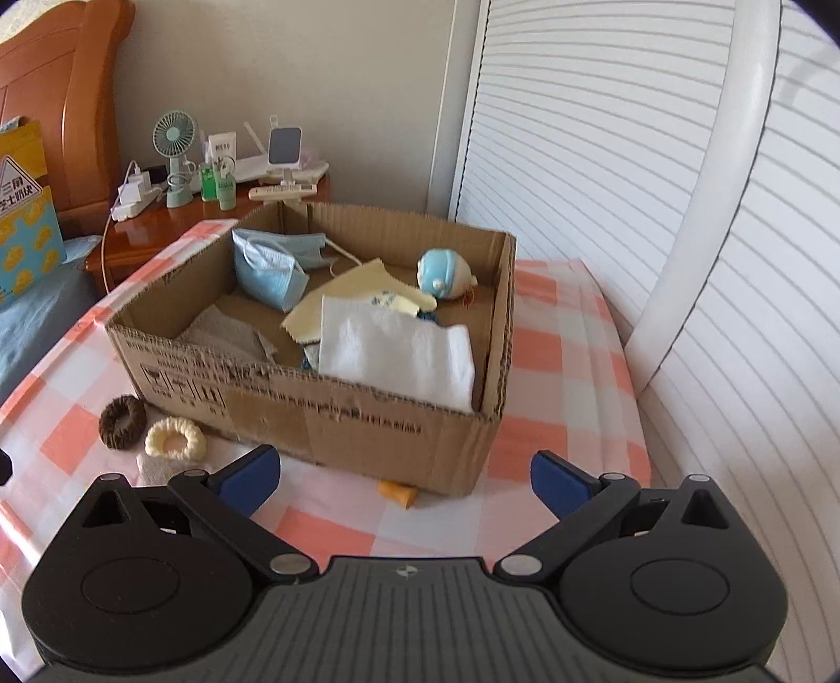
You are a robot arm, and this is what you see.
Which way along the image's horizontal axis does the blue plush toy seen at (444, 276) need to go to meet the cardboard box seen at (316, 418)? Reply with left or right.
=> left
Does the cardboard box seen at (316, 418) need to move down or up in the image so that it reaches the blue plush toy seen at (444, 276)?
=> up
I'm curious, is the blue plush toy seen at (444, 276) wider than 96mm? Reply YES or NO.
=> NO
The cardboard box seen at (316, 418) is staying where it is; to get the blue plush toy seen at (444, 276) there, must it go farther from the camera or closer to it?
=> closer
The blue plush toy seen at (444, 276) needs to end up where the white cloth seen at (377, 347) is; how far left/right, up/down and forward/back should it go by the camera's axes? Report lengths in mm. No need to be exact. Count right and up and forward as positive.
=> (-53, -65, -73)
